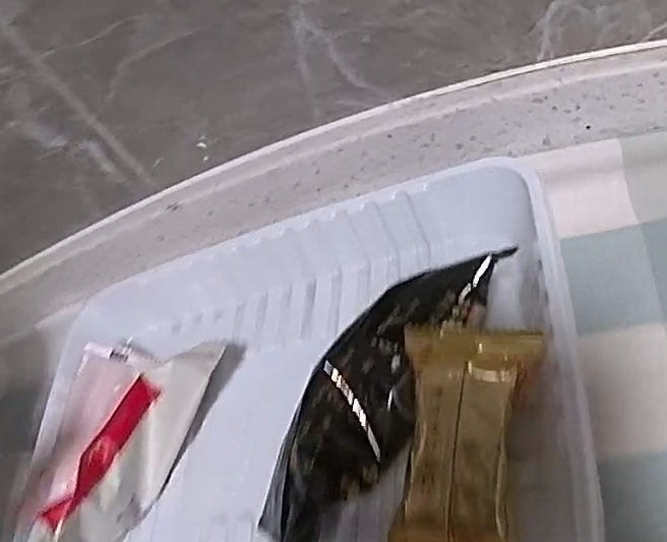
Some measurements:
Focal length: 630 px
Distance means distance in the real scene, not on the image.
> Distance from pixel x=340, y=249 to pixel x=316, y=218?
Approx. 1.9 centimeters.
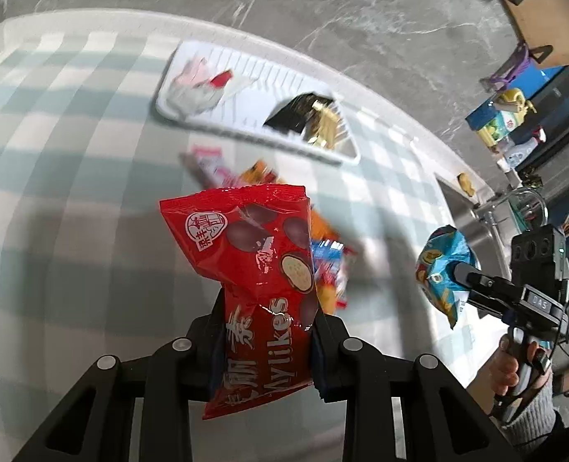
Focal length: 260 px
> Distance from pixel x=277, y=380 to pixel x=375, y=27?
Approx. 58.9 centimeters.
